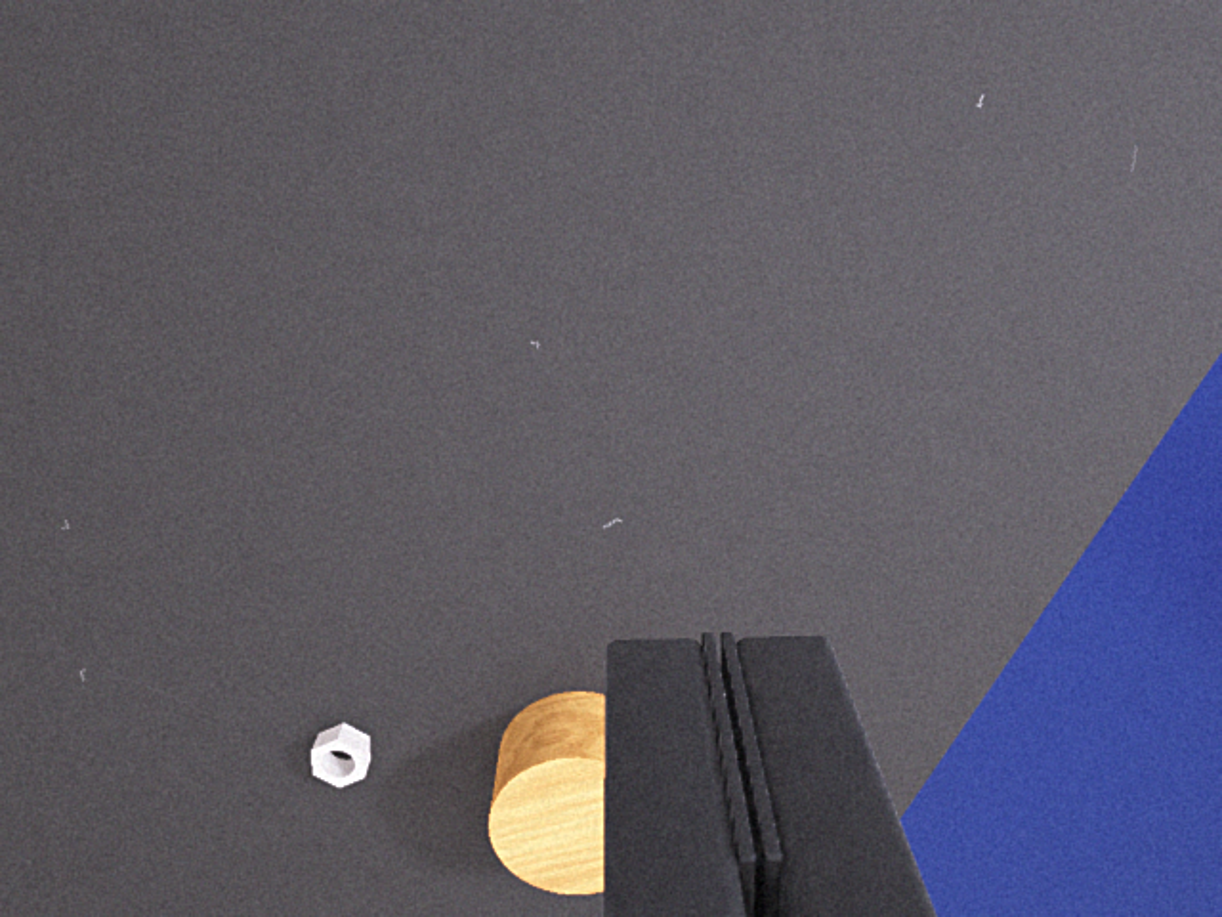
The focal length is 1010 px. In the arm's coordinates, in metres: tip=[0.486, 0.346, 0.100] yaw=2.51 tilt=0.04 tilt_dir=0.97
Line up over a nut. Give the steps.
Nut: at (338, 767)
Going straight down, the gripper lands at: (651, 310)
Error right in the picture ~ -0.101 m
Error up in the picture ~ -0.145 m
Picture right, in the arm's axes = (cos(yaw), sin(yaw)) = (cos(2.51), sin(2.51)) = (-0.807, 0.590)
Picture up, in the arm's axes = (-sin(yaw), cos(yaw)) = (-0.590, -0.807)
Move = error right * picture right + error up * picture up = -0.101 * (-0.807, 0.590) + (-0.145) * (-0.590, -0.807) = (0.167, 0.057) m
New position = tip + move = (0.486, 0.346) + (0.167, 0.057) = (0.653, 0.403) m
Length of the move = sqrt(0.167**2 + 0.057**2) = 0.176 m
Lined up already (within 0.02 m)? 0.176 >= 0.02, so no
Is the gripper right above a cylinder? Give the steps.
Cylinder: at (552, 793)
Going straight down, the gripper lands at: (651, 310)
Error right in the picture ~ -0.031 m
Error up in the picture ~ -0.134 m
Picture right, in the arm's axes = (cos(yaw), sin(yaw)) = (cos(2.51), sin(2.51)) = (-0.807, 0.590)
Picture up, in the arm's axes = (-sin(yaw), cos(yaw)) = (-0.590, -0.807)
Move = error right * picture right + error up * picture up = -0.031 * (-0.807, 0.590) + (-0.134) * (-0.590, -0.807) = (0.104, 0.090) m
New position = tip + move = (0.486, 0.346) + (0.104, 0.090) = (0.590, 0.436) m
Length of the move = sqrt(0.104**2 + 0.090**2) = 0.138 m
Lined up (within 0.02 m)? 0.138 >= 0.02, so no
